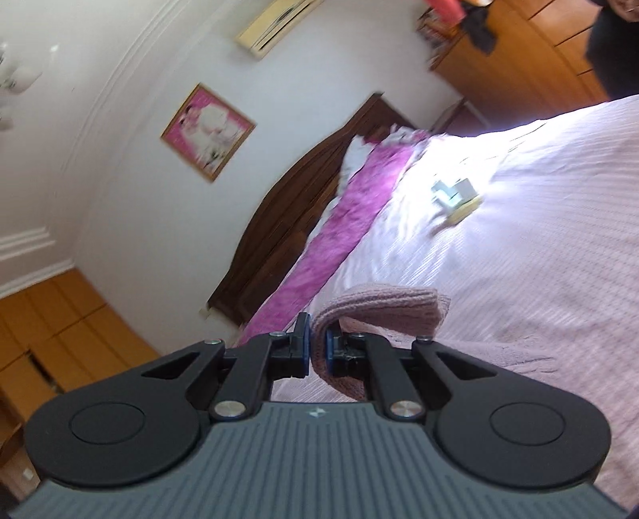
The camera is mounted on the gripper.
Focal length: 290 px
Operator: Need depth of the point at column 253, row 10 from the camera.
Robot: 1.95 meters.
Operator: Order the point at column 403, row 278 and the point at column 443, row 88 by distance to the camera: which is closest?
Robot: The point at column 403, row 278.
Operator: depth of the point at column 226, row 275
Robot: 2.36 meters.
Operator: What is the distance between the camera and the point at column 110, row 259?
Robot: 2.44 meters.
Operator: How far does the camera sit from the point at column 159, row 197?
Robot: 2.31 meters.
